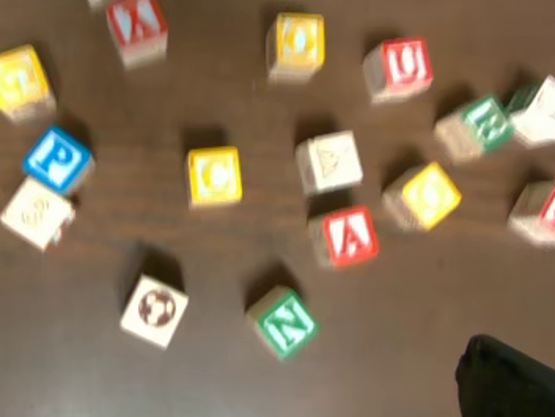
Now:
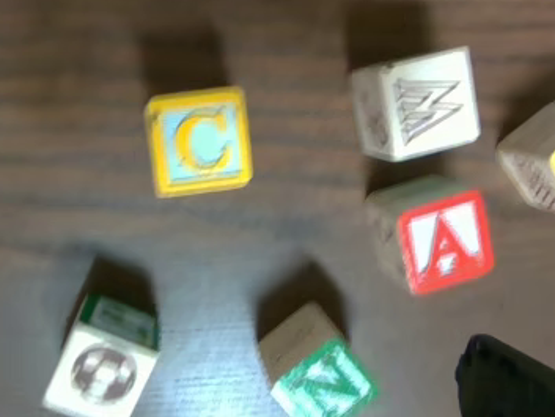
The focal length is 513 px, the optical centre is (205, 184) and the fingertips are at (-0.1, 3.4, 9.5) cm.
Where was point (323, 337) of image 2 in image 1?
[284, 293]
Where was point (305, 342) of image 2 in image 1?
[274, 298]
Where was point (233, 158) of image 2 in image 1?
[233, 186]
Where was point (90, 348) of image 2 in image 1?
[150, 291]
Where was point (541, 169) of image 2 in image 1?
[402, 200]
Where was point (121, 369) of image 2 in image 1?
[167, 305]
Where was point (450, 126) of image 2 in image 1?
[346, 170]
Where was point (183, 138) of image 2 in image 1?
[206, 172]
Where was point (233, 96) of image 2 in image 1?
[232, 151]
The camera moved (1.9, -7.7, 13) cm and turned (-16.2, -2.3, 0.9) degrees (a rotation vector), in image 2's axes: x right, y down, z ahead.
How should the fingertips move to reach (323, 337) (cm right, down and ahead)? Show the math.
Match in image 1: (284, 293)
Lens distortion: small
Without the rotation = (284, 293) rotated by (16.2, 2.3, -0.9) degrees = (304, 145)
Disparity in y = 145 - 337 = -192 px
Pixels from centre = 145 - 184 = -39 px
Depth = (focal length * move down - pixels from centre * move ahead) / disparity = (513 * (-7.7) - (-39) * 13) / (-192) = (-3950.1 - (-507)) / (-192) = -3443.1 / (-192) = 17.9 cm
Right of the camera = (x - centre x) * depth / focal length = (323 - 205) * 17.9 / 513 = 4.1 cm
Down from the camera = (y - centre y) * depth / focal length = (337 - 184) * 17.9 / 513 = 5.3 cm
From the fingertips = (right, down, depth) - fingertips = (4.1, 5.3, 17.9) - (-0.1, 3.4, 9.5) = (4.2, 1.9, 8.4) cm
Between the fingers? no
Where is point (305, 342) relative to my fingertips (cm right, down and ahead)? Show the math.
Match in image 1: (274, 298)
Lens distortion: small
Without the rotation = (274, 298) rotated by (16.2, 2.3, -0.9) degrees = (294, 150)
Disparity in y = 150 - 342 = -192 px
Pixels from centre = 150 - 184 = -34 px
Depth = (focal length * move down - pixels from centre * move ahead) / disparity = (513 * (-7.7) - (-34) * 13) / (-192) = (-3950.1 - (-442)) / (-192) = -3508.1 / (-192) = 18.3 cm
Right of the camera = (x - centre x) * depth / focal length = (305 - 205) * 18.3 / 513 = 3.6 cm
Down from the camera = (y - centre y) * depth / focal length = (342 - 184) * 18.3 / 513 = 5.6 cm
From the fingertips = (right, down, depth) - fingertips = (3.6, 5.6, 18.3) - (-0.1, 3.4, 9.5) = (3.7, 2.2, 8.8) cm
Between the fingers? no
